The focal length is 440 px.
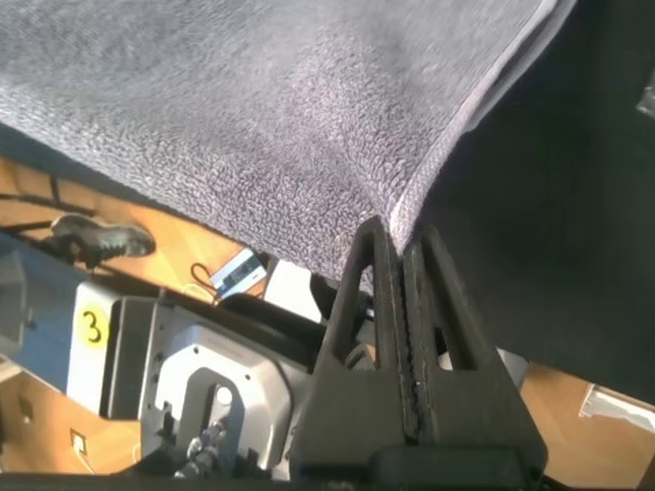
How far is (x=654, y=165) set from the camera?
0.731ft

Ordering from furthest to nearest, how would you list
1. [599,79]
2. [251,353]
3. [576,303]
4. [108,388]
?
1. [108,388]
2. [251,353]
3. [576,303]
4. [599,79]

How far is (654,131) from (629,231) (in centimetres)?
5.4

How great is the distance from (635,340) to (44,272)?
552 mm

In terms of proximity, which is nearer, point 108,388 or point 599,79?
point 599,79

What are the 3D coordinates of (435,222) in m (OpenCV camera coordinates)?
(0.072, -0.015, 0.289)

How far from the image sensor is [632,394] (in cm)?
25.8

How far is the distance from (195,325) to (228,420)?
96 mm

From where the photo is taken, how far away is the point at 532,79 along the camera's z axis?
0.789 feet

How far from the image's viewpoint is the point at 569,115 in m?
0.236

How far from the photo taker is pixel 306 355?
418mm

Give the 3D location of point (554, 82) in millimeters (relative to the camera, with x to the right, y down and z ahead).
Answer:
(125, -90, 236)

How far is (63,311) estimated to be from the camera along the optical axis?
492 millimetres

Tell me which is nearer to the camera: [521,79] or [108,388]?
[521,79]

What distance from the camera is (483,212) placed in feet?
0.894

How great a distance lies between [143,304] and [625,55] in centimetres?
44.8

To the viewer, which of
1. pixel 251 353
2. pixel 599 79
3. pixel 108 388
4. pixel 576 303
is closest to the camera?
pixel 599 79

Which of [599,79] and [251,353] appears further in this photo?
[251,353]

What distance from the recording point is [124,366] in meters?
0.474

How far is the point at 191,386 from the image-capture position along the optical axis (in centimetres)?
43.5

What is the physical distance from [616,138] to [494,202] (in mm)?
73

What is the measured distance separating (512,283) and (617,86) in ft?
0.409

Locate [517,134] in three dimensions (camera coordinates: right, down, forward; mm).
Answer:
(111, -65, 252)
